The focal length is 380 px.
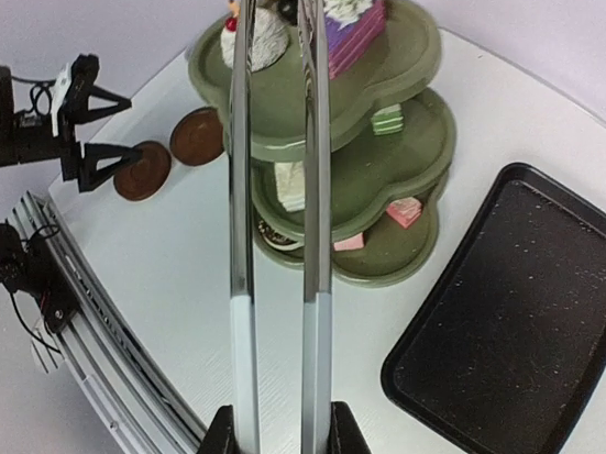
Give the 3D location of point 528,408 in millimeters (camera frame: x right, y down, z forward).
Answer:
(264, 208, 351)

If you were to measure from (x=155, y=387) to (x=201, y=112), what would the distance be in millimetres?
434

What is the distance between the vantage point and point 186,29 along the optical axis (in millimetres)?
670

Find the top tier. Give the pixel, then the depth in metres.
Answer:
(404, 43), 0.252 metres

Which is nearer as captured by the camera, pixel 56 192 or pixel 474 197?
pixel 474 197

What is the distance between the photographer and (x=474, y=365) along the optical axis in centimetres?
38.5

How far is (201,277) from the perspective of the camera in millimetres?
497

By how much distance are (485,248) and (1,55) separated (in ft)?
2.537

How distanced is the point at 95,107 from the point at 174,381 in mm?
399

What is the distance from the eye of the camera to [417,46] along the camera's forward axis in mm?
243

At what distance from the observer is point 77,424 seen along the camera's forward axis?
1.449 feet

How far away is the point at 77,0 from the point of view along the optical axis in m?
0.473

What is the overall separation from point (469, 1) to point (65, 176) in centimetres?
64.4

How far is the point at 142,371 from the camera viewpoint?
0.460m

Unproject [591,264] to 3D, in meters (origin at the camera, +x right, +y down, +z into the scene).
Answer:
(0.374, 0.047, 0.391)

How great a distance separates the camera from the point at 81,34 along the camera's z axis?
1.702ft

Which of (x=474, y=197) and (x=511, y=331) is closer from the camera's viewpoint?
(x=511, y=331)

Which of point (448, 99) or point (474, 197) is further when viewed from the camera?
point (448, 99)
